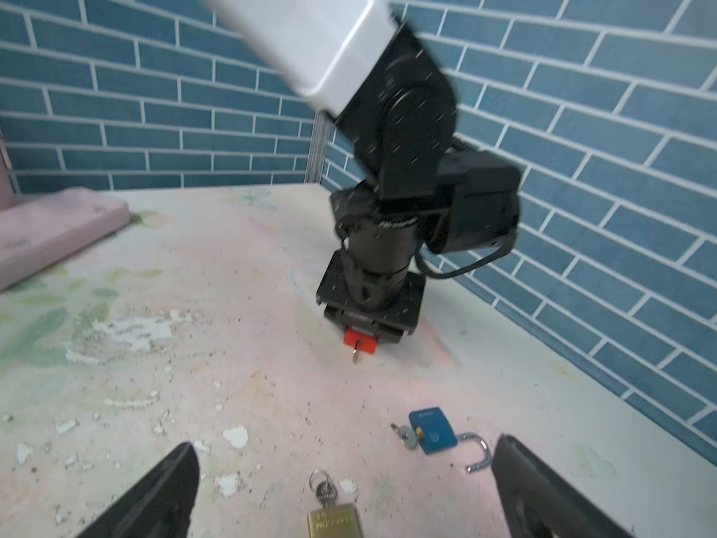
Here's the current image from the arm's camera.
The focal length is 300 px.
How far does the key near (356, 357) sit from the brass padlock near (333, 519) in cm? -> About 16.3 cm, straight-line.
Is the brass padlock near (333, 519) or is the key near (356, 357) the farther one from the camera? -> The key sits farther back.
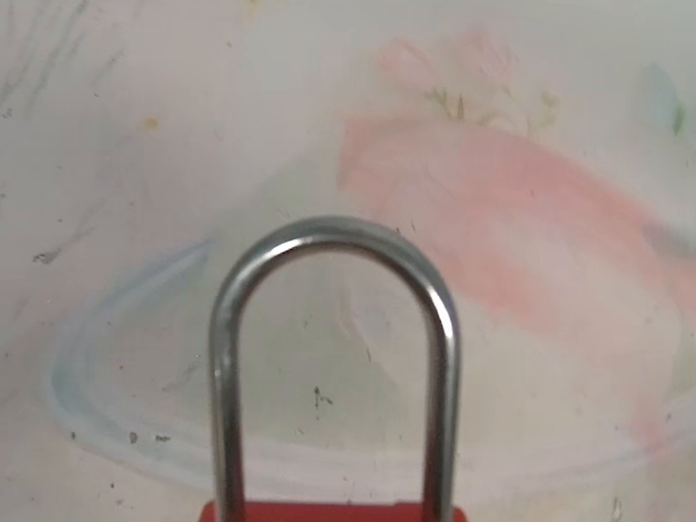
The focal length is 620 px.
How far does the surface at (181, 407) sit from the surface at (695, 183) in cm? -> About 23.4 cm, straight-line.
